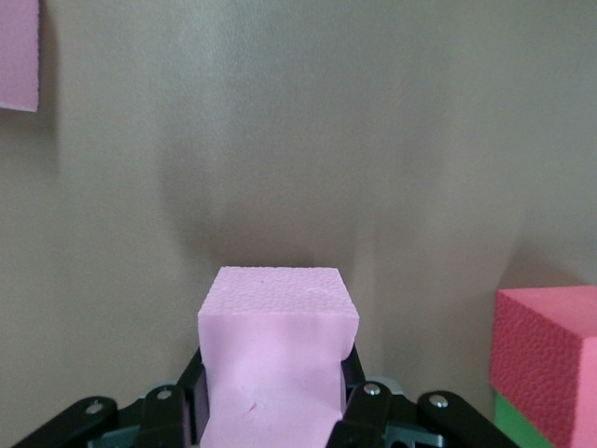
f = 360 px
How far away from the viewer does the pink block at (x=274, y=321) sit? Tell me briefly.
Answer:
Looking through the camera, the pink block at (x=274, y=321) is about 129 millimeters away.
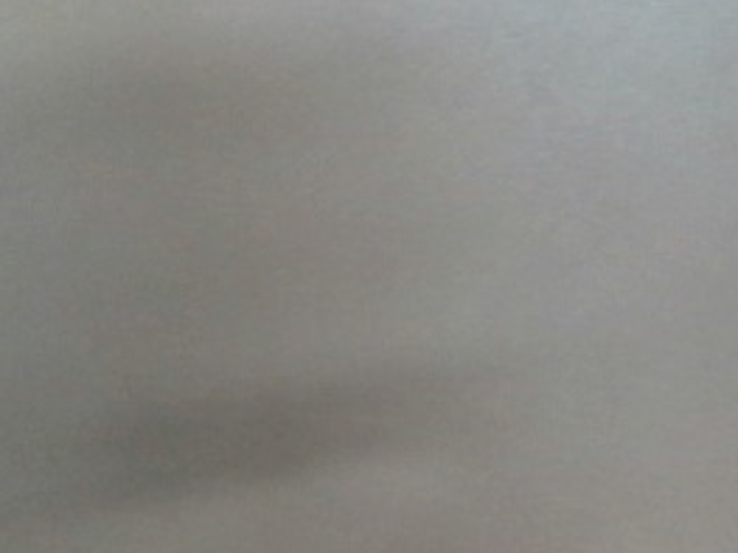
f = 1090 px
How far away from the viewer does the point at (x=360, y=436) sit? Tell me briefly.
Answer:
Looking through the camera, the point at (x=360, y=436) is about 373 millimeters away.
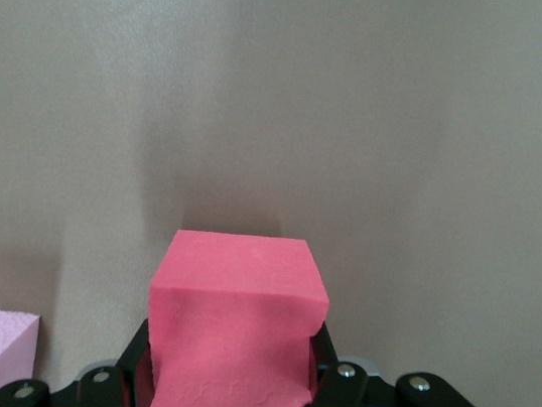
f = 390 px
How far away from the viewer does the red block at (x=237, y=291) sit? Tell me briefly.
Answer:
Looking through the camera, the red block at (x=237, y=291) is about 126 millimeters away.
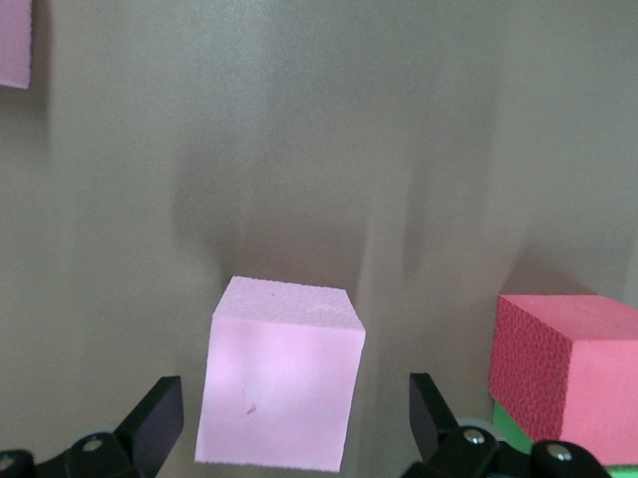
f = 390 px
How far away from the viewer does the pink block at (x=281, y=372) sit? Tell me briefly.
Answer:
Looking through the camera, the pink block at (x=281, y=372) is about 137 millimeters away.
